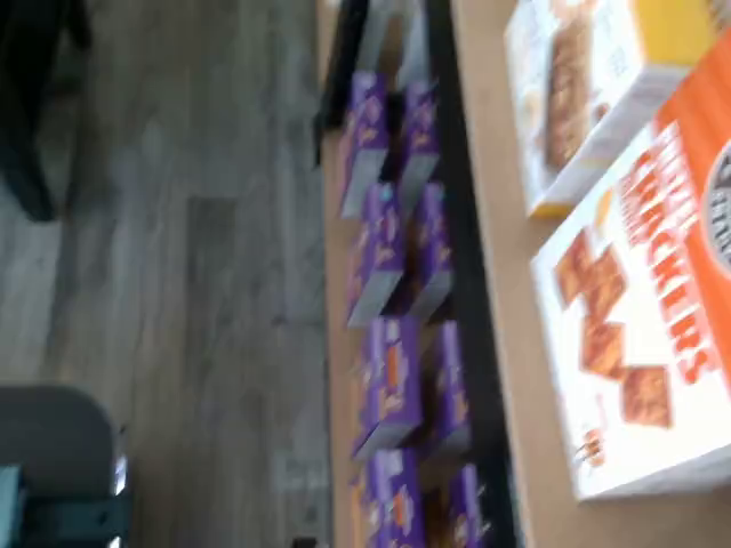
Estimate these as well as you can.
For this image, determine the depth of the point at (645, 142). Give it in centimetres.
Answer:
30.6
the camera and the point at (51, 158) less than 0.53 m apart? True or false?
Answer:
false
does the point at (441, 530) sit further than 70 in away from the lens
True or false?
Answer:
false
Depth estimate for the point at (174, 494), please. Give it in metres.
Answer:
1.003
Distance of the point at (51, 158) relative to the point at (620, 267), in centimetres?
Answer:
114.0
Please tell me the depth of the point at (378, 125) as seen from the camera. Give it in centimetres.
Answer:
101.9
